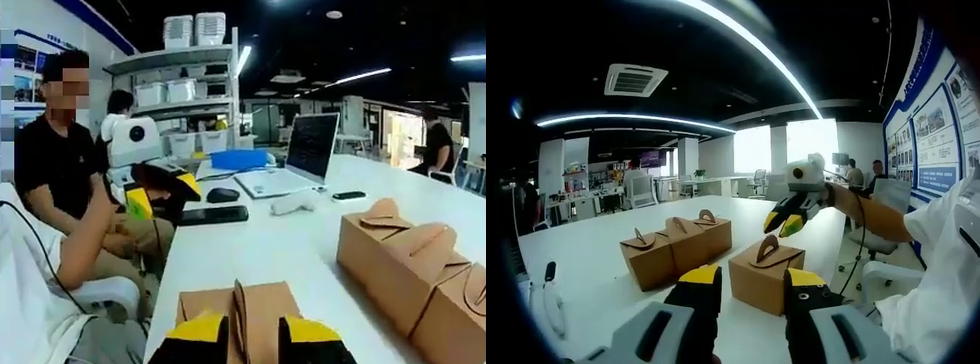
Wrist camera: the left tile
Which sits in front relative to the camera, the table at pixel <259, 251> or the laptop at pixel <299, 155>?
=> The table, by the look of it.
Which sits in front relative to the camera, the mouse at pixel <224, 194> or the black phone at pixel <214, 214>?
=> The black phone, by the look of it.
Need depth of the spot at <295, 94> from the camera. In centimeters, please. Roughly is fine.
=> Around 563 centimeters.
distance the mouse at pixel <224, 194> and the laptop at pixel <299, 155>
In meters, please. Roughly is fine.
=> About 0.40 meters apart.
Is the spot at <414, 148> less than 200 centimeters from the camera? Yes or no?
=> no
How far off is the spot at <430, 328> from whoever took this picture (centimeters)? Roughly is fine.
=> The spot at <430, 328> sits about 13 centimeters away.
